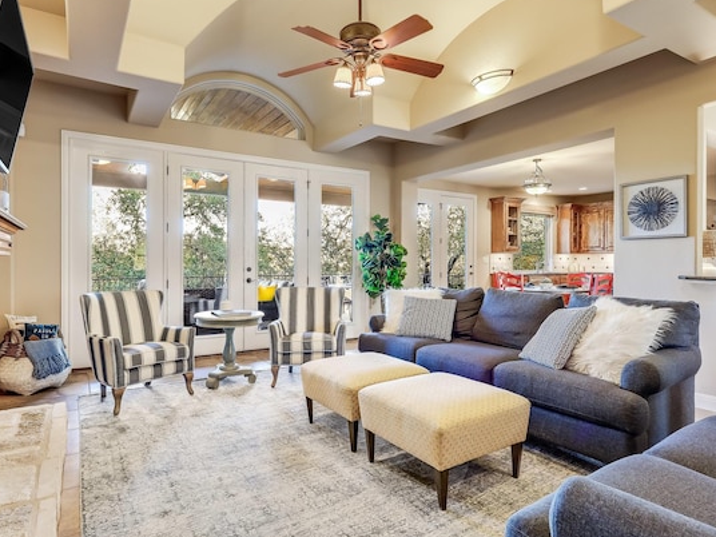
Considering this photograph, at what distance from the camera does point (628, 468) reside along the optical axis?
1406mm

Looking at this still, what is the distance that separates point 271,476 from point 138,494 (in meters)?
0.63

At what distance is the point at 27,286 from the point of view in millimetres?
4075

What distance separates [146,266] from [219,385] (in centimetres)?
168

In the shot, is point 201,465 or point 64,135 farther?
point 64,135

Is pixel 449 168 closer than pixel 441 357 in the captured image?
No

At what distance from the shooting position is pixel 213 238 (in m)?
5.04

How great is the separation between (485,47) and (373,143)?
251 cm

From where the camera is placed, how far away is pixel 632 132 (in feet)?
12.1

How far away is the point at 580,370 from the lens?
2.60 m

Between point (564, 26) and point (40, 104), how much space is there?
4.67m

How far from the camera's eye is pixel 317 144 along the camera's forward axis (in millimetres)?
5702

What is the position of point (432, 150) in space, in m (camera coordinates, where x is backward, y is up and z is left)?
(-5.81, 1.55, -0.97)

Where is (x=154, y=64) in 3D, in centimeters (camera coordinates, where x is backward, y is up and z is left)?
(-338, 159, 159)

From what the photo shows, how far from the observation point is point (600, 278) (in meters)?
6.79

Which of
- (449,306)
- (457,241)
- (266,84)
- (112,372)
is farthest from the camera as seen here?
(457,241)

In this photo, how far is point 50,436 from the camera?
2584mm

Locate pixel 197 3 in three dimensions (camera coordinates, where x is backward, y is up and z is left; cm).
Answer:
(-314, 192, 117)

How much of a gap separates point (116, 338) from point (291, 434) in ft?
4.90

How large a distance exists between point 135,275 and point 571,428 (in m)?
4.21

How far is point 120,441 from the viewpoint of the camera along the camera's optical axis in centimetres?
266

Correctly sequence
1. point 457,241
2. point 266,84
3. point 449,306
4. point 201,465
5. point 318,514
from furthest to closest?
point 457,241
point 266,84
point 449,306
point 201,465
point 318,514

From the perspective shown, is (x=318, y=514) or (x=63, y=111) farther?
(x=63, y=111)
